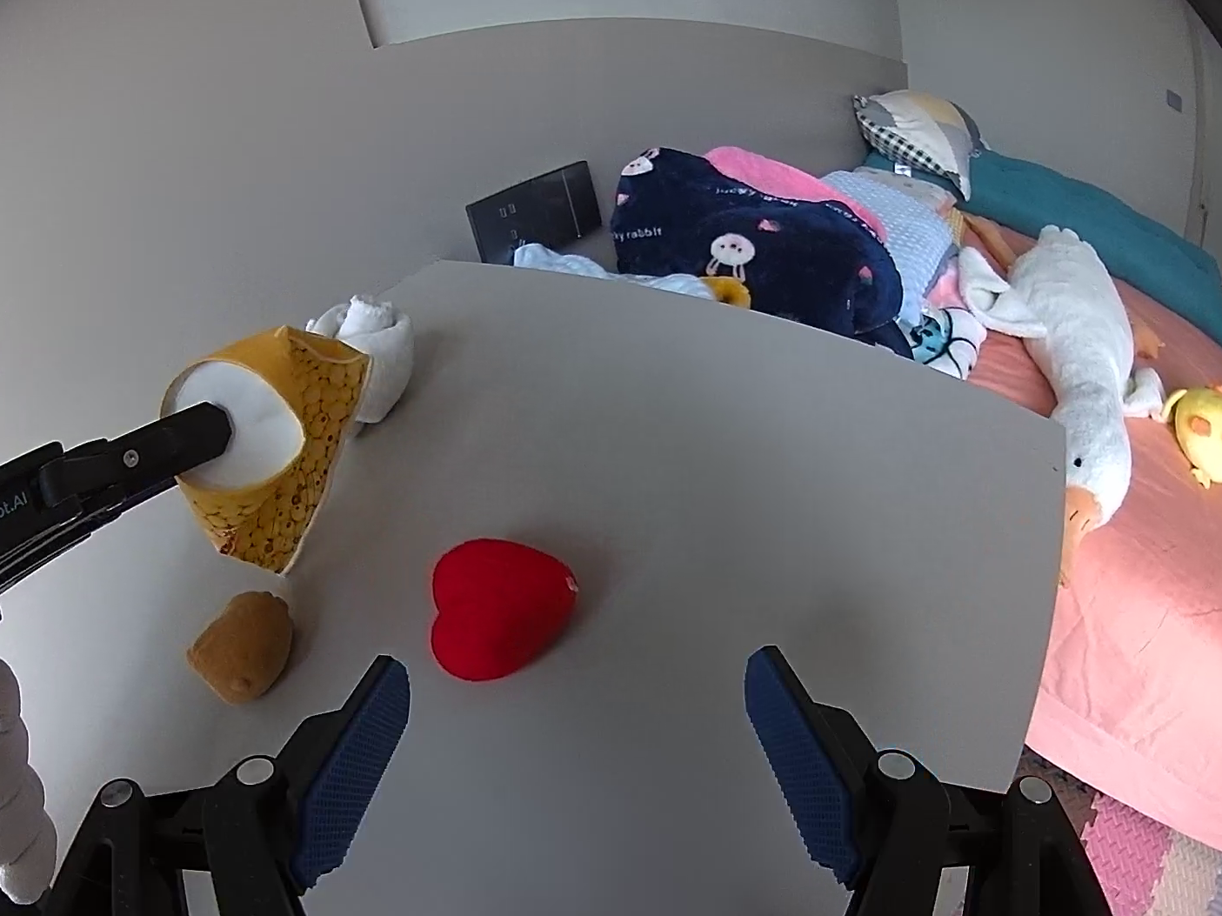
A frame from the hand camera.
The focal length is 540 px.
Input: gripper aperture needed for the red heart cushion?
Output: Somewhere near 4.3 centimeters.
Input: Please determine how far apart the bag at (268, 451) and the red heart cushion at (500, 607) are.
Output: approx 9.2 centimeters
